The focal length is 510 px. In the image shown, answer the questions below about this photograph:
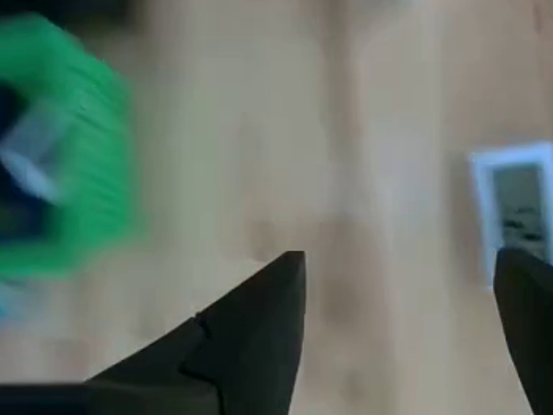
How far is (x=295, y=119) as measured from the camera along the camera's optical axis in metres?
0.264

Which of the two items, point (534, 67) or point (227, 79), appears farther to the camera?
point (227, 79)

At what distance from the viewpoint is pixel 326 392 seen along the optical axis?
262mm

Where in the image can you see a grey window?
(525, 210)

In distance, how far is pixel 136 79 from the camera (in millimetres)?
304

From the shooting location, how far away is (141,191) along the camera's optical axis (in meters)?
0.305

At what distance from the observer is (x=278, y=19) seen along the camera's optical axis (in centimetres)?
26.7

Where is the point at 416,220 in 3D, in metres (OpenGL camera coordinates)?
(0.067, -0.006, -0.239)

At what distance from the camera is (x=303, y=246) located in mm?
265

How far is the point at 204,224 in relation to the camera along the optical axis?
0.948ft

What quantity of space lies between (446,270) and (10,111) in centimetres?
25.0

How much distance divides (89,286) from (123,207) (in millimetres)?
64

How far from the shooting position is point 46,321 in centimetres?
33.7

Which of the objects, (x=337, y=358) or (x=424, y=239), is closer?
(x=424, y=239)

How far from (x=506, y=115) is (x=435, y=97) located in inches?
1.34

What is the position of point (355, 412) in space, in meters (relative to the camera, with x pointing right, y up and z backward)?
(0.040, -0.102, -0.256)

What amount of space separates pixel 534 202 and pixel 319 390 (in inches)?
5.57

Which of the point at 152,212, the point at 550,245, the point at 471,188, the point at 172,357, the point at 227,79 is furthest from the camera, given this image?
the point at 152,212
